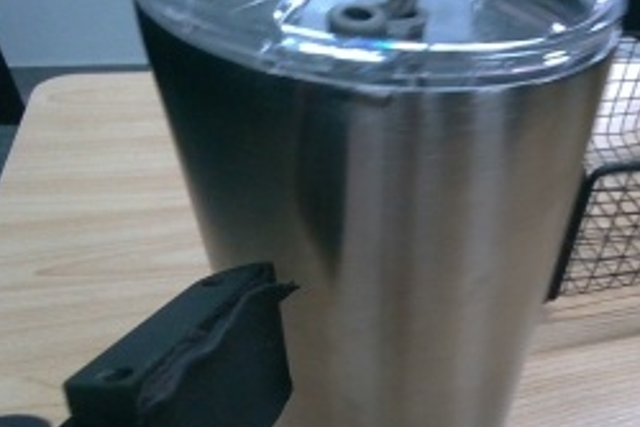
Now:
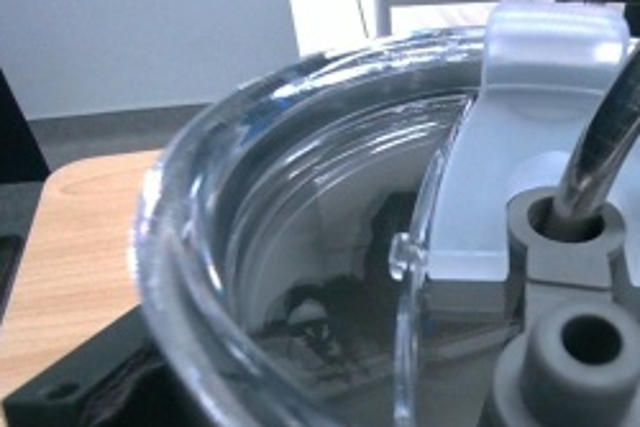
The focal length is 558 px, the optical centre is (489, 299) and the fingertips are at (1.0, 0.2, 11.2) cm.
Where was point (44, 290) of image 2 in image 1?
[32, 175]
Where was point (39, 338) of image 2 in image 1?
[28, 212]
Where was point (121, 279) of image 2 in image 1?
[102, 172]
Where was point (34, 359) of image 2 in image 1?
[25, 226]
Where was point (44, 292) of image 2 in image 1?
[32, 177]
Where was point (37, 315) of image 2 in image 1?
[25, 193]
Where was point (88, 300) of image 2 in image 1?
[73, 186]
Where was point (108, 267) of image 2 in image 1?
[90, 162]
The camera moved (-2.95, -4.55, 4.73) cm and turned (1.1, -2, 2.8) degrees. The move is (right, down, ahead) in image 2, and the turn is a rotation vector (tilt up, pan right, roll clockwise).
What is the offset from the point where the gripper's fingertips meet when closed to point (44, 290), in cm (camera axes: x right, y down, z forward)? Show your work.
In image 1: (32, 175)
Lens distortion: small
Without the rotation = (32, 175) rotated by (-1.1, 2, -2.8) degrees = (60, 211)
Parallax in y = 211 - 290 = -79 px
Pixels from centre = 211 - 299 = -88 px
Depth = (focal length × move down - pixels from centre × move ahead) / parallax = (558 × (-4.55) - (-88) × 4.73) / (-79) = (-2538.9 - (-416.24)) / (-79) = -2122.66 / (-79) = 26.9 cm
Right of the camera ≈ -21.7 cm
Down from the camera ≈ -0.5 cm
From the fingertips = (right, down, depth) - fingertips = (-21.7, -0.5, 26.9) - (1.0, 0.2, 11.2) = (-22.7, -0.7, 15.7) cm
Between the fingers? no
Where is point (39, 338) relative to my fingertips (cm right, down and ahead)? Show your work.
In image 1: (28, 212)
Lens distortion: small
Without the rotation = (28, 212) rotated by (-1.1, 2, -2.8) degrees = (58, 247)
Parallax in y = 247 - 338 = -91 px
Pixels from centre = 247 - 299 = -52 px
Depth = (focal length × move down - pixels from centre × move ahead) / parallax = (558 × (-4.55) - (-52) × 4.73) / (-91) = (-2538.9 - (-245.96)) / (-91) = -2292.94 / (-91) = 25.2 cm
Right of the camera ≈ -20.6 cm
Down from the camera ≈ 1.8 cm
From the fingertips = (right, down, depth) - fingertips = (-20.6, 1.8, 25.2) - (1.0, 0.2, 11.2) = (-21.6, 1.6, 14.0) cm
Between the fingers? no
